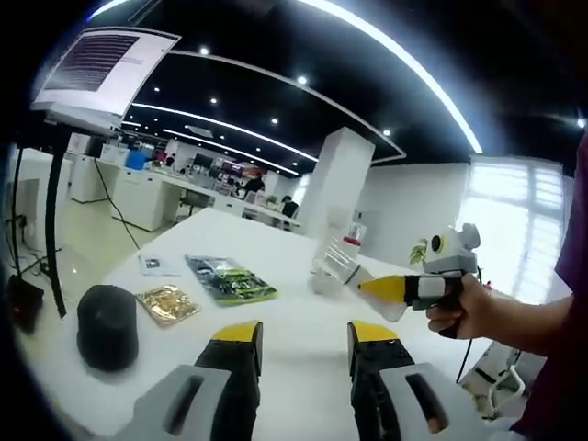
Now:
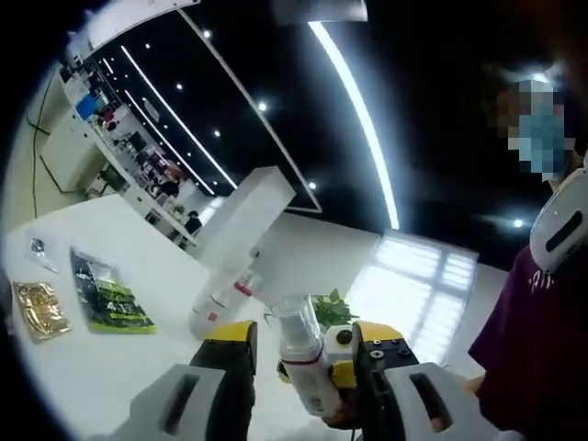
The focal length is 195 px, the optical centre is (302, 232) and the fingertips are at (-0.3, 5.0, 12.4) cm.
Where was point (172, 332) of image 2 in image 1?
[294, 293]
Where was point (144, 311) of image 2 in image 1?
[266, 283]
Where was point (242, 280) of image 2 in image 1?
[350, 233]
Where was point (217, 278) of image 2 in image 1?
[325, 240]
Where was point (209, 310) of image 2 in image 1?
[326, 267]
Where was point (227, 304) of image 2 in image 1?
[341, 257]
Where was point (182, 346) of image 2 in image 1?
[304, 303]
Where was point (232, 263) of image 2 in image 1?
[335, 218]
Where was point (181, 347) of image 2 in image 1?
[304, 304]
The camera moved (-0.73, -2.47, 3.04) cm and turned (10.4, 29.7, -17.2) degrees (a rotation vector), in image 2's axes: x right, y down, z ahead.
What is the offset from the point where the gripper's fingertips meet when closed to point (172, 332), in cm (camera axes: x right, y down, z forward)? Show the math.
Same point in image 1: (294, 293)
Lens distortion: too large to triangulate
Estimated depth: about 22.2 cm
Right of the camera: about -20.2 cm
Down from the camera: about 15.4 cm
Offset = (right, down, depth) - fingertips = (-20.2, 15.4, 22.2) - (-0.3, 5.0, 12.4) = (-19.9, 10.4, 9.8) cm
Is that point where the fingertips would close? no
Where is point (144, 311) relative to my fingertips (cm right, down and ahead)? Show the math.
Same point in image 1: (266, 283)
Lens distortion: too large to triangulate
Estimated depth: about 20.1 cm
Right of the camera: about -23.6 cm
Down from the camera: about 11.9 cm
Offset = (right, down, depth) - fingertips = (-23.6, 11.9, 20.1) - (-0.3, 5.0, 12.4) = (-23.3, 6.9, 7.7) cm
Is that point where the fingertips would close? no
